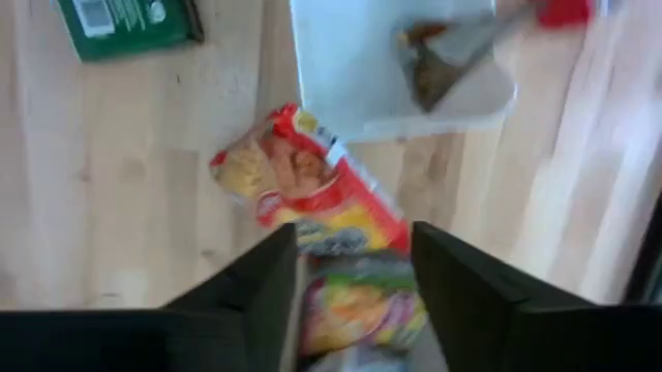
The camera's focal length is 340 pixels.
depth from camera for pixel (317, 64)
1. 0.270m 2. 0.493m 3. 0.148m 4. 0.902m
1
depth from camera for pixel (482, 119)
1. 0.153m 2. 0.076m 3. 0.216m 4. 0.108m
3
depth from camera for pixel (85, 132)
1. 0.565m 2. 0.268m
2
